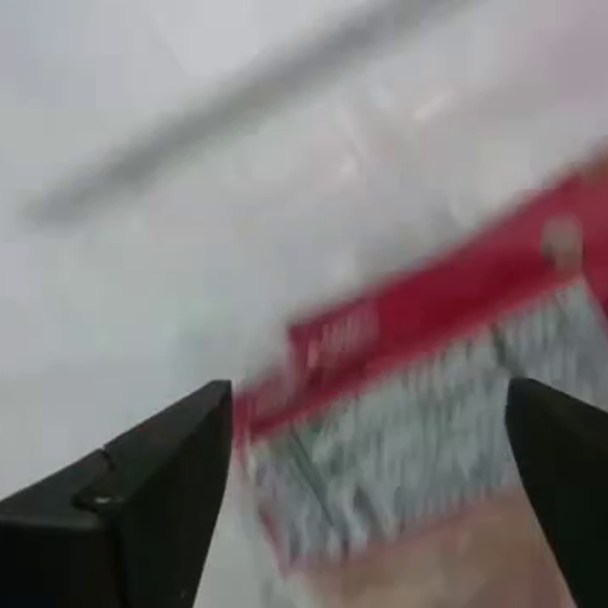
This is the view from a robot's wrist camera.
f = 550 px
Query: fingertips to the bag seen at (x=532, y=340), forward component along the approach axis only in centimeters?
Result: The bag seen at (x=532, y=340) is 2.8 cm ahead.
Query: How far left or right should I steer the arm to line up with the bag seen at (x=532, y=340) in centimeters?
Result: From here, 4.3 cm right.
